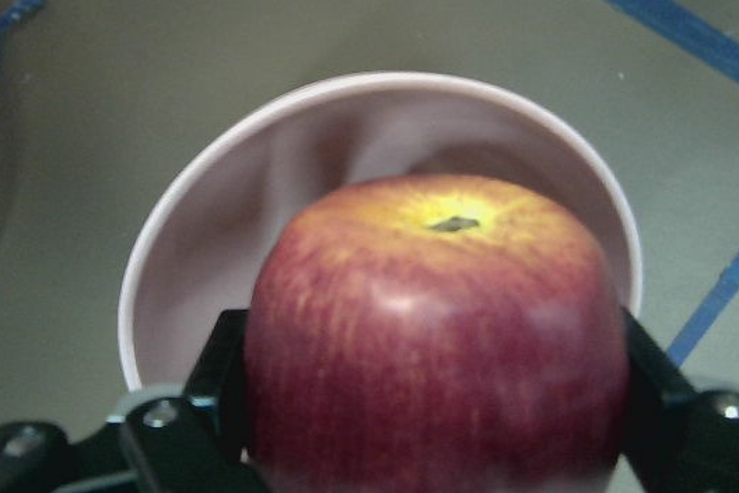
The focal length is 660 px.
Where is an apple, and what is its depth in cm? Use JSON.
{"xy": [435, 349], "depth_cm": 11.0}
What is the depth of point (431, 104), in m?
0.18
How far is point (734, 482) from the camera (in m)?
0.08
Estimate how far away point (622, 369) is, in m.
0.12
